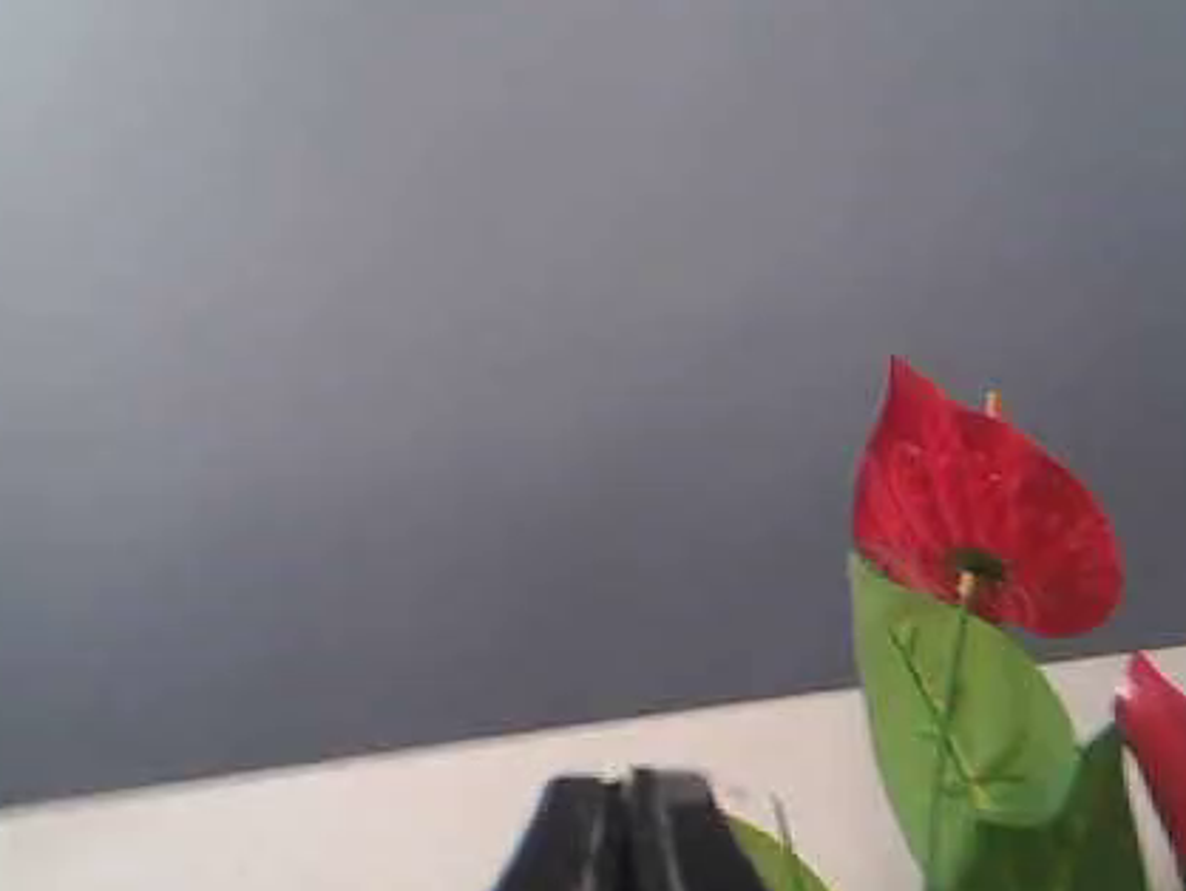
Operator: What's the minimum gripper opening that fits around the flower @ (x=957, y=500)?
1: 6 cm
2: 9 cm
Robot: 1
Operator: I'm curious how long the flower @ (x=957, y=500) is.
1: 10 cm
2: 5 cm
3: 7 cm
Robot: 1
